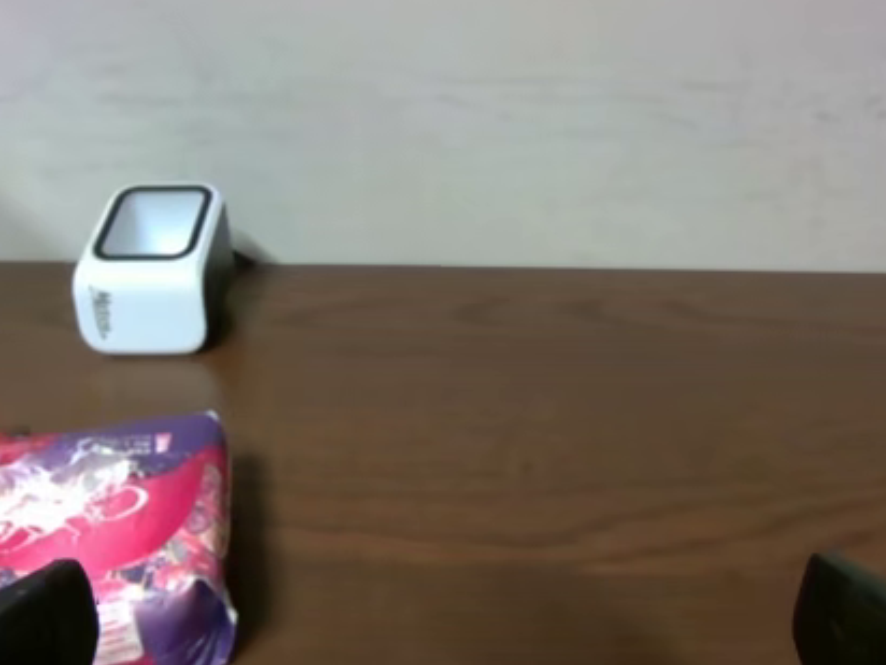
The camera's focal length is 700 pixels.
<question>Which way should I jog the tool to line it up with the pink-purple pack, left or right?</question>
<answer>left</answer>
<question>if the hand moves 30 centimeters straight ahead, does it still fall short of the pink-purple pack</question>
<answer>No.</answer>
